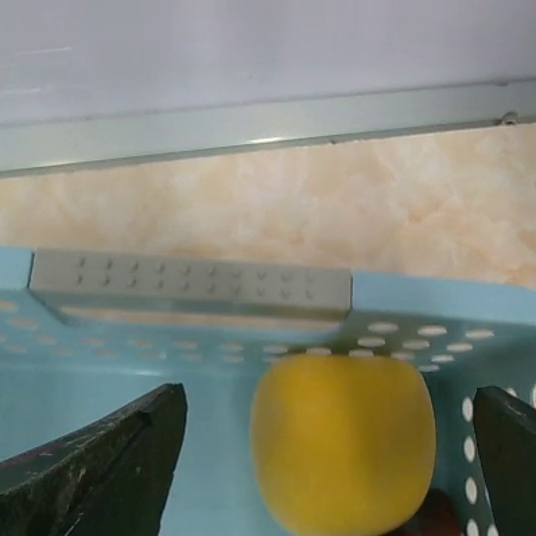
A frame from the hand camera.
1. The distance from the gripper fingertips to the yellow toy fruit at 341,424 is what? Reply in plain English.
About 1.0 centimeters from the yellow toy fruit at 341,424.
2. How much do the fingers need to go left or right to get in line with the light blue basket at 12,371? Reply in plain English.
My estimate is 11.9 centimeters to the left.
